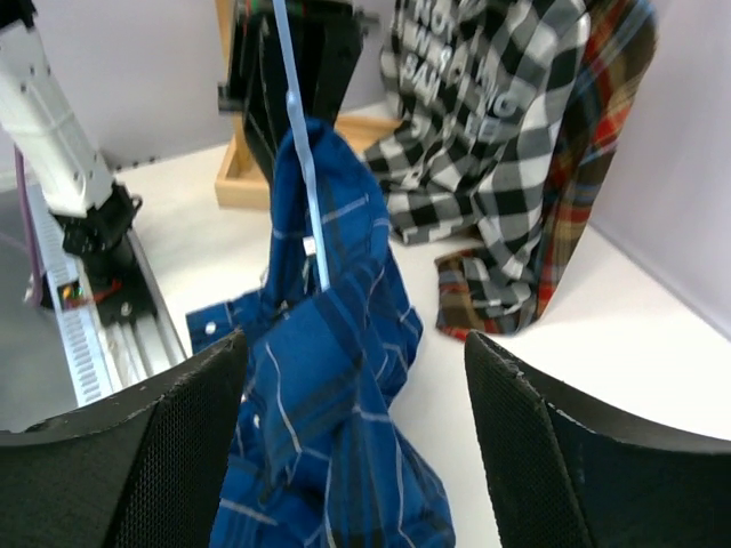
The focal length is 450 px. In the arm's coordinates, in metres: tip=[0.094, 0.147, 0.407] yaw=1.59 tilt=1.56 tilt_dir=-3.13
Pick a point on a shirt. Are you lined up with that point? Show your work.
Shirt: pixel (330, 399)
Where the gripper would land if it went straight down: (345, 390)
Gap right in the picture ≈ -0.006 m
Gap up in the picture ≈ -0.002 m
Picture right, in the arm's axes = (cos(yaw), sin(yaw)) = (cos(1.59), sin(1.59)) = (-0.019, 1.000)
Picture up, in the arm's axes = (-sin(yaw), cos(yaw)) = (-1.000, -0.019)
Move = gap right × picture right + gap up × picture up = -0.006 × (-0.019, 1.000) + (-0.002) × (-1.000, -0.019) = (0.002, -0.006) m
New position = tip + move = (0.094, 0.147) + (0.002, -0.006) = (0.096, 0.141) m
Length of the move = √(0.002² + (-0.006)²) = 0.006 m
Lined up (within 0.02 m)? 0.006 < 0.02, so yes
